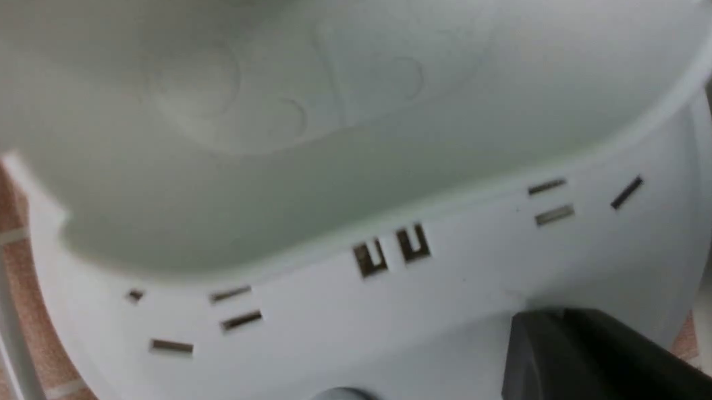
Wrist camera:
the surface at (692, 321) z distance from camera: 15.9 cm.
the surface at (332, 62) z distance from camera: 11.2 cm.
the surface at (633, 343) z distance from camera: 10.5 cm.
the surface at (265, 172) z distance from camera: 10.3 cm.
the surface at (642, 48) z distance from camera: 6.6 cm.
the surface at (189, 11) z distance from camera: 10.7 cm.
